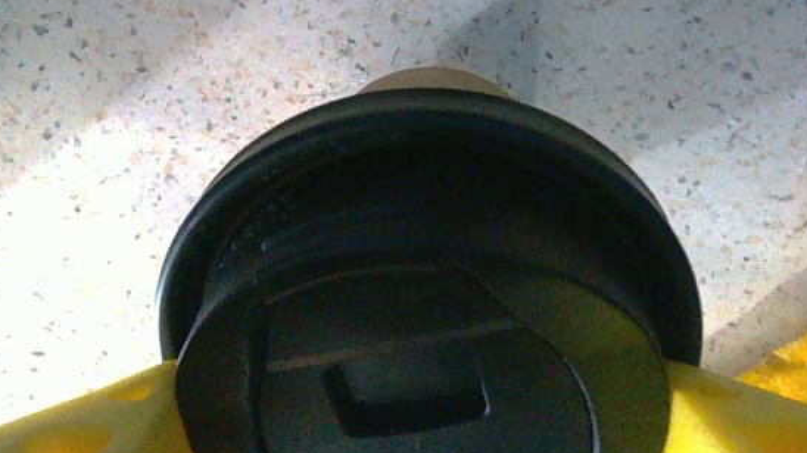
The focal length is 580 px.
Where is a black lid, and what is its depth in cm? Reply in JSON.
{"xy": [429, 297], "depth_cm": 7.1}
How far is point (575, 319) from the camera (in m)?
0.071
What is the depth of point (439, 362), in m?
0.077
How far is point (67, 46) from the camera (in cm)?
17.5
